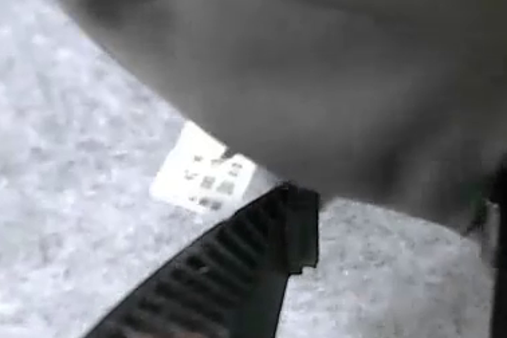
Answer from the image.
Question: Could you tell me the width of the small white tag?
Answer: Roughly 0.7 inches.

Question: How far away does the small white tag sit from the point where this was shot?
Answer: It's roughly 4.6 inches from the lens.

